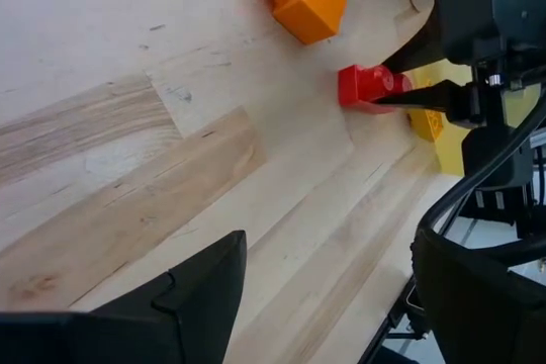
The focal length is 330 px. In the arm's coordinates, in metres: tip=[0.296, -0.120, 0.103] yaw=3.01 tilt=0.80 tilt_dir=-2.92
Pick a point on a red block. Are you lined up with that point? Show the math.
Red block: at (367, 84)
Spot straight below the gripper: (179, 203)
Offset right in the picture ≈ 0.152 m
Offset up in the picture ≈ 0.087 m
Picture right, in the arm's axes = (cos(yaw), sin(yaw)) = (cos(3.01), sin(3.01)) = (-0.991, 0.131)
Picture up, in the arm's axes = (-sin(yaw), cos(yaw)) = (-0.131, -0.991)
Move = offset right · picture right + offset up · picture up = 0.152 · (-0.991, 0.131) + 0.087 · (-0.131, -0.991) = (-0.162, -0.066) m
Target = tip + move = (0.296, -0.120) + (-0.162, -0.066) = (0.134, -0.186) m
Length of the move = √((-0.162)² + (-0.066)²) = 0.175 m
Lined up (within 0.02 m)? 0.175 ≥ 0.02, so no
